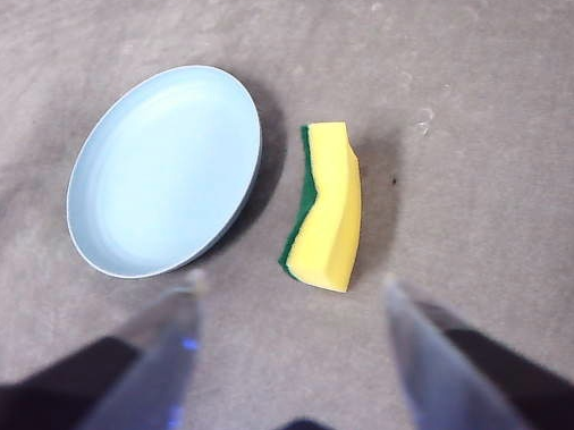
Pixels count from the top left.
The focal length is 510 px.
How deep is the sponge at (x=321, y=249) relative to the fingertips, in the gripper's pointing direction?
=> 157 mm
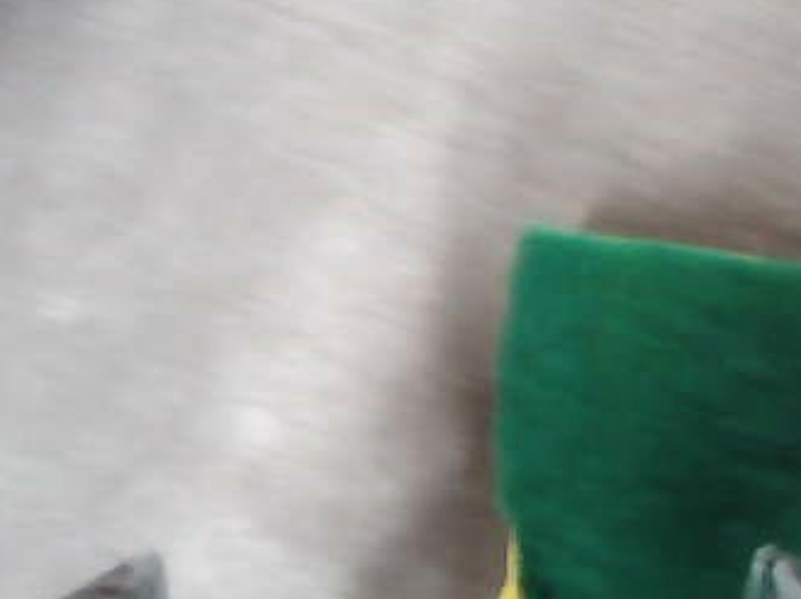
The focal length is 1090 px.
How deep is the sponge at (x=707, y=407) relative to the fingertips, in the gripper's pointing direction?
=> 46 mm
